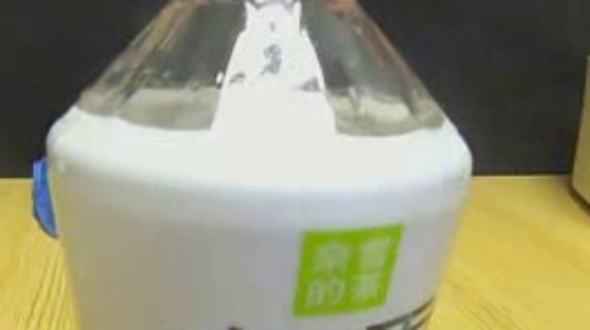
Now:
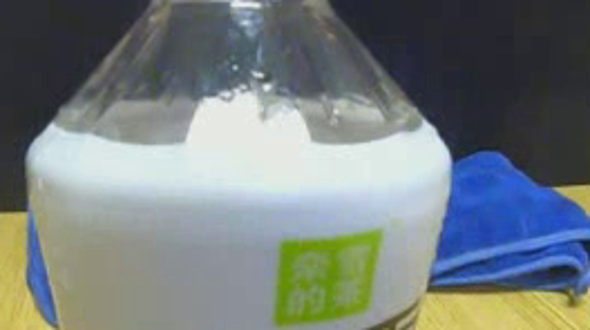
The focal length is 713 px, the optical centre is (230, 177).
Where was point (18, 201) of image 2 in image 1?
[30, 173]
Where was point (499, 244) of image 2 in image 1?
hidden
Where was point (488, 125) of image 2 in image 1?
hidden
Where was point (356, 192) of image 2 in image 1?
moved
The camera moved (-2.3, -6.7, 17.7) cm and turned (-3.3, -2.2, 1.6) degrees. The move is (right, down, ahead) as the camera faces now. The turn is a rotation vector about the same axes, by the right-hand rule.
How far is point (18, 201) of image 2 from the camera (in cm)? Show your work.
Same point in image 1: (30, 173)
Lens distortion: too large to triangulate
Estimated depth ≈ 55.0 cm
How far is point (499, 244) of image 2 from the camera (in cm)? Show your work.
Same point in image 1: hidden, so can't triangulate
Estimated depth ≈ 41.2 cm
